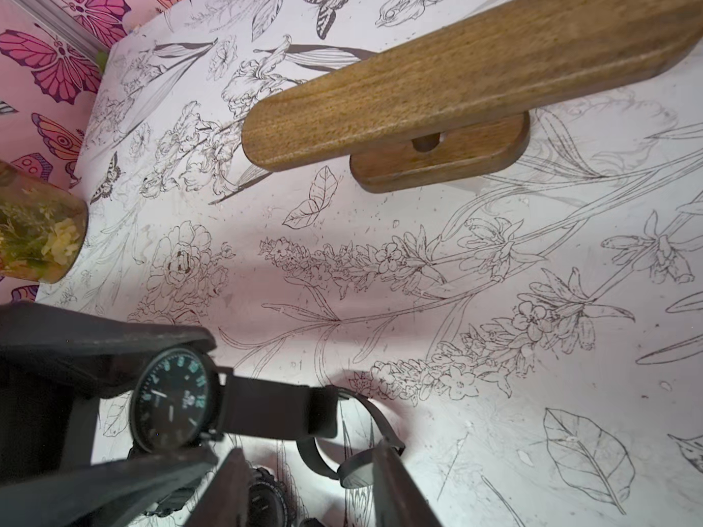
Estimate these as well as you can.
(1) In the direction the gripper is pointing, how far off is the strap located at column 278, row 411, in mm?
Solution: Roughly 39mm.
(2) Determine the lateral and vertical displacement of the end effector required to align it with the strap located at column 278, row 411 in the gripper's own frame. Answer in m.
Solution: 0.013m left and 0.022m down.
